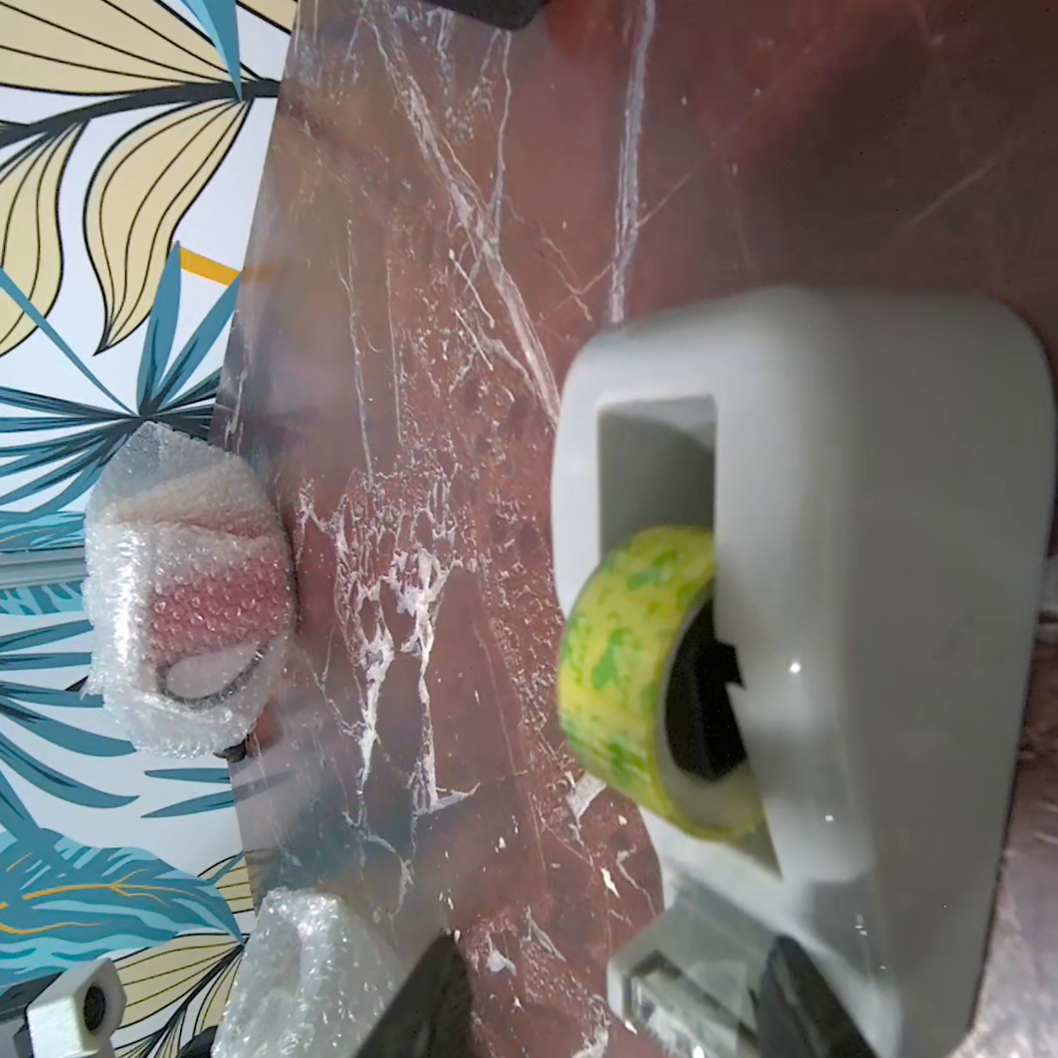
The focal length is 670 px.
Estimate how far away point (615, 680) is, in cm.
8.3
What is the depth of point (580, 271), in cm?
17.3
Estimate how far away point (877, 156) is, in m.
0.11
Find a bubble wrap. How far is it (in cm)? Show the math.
Pixel: (189, 557)
Edges: (189, 437), (189, 755)
Size in pixels = 755 − 437 = 318 px
True size ≈ 19.4 cm
Distance = focal length × true size / size in pixels = 670 × 19.4 / 318 = 40.9 cm
